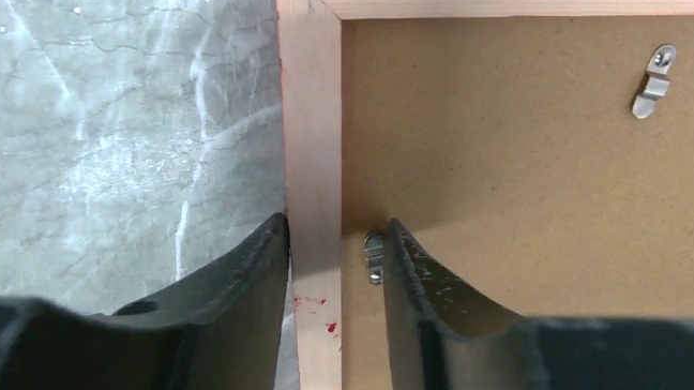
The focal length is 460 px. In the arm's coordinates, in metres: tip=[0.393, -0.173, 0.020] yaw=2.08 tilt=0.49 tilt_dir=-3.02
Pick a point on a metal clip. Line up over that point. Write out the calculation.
Metal clip: pixel (653, 92)
Spot straight below the gripper: (338, 225)
Error right in the image: about 0.100 m
Error up in the image: about 0.042 m
Image right, in the arm's axes = (cos(yaw), sin(yaw)) = (cos(2.08), sin(2.08)) = (-0.487, 0.873)
Image up, in the arm's axes = (-sin(yaw), cos(yaw)) = (-0.873, -0.487)
Move = error right * image right + error up * image up = 0.100 * (-0.487, 0.873) + 0.042 * (-0.873, -0.487) = (-0.085, 0.067) m
New position = tip + move = (0.393, -0.173) + (-0.085, 0.067) = (0.308, -0.106) m
Length of the move = sqrt((-0.085)^2 + 0.067^2) = 0.108 m
Already lined up (within 0.02 m)? 0.108 >= 0.02, so no
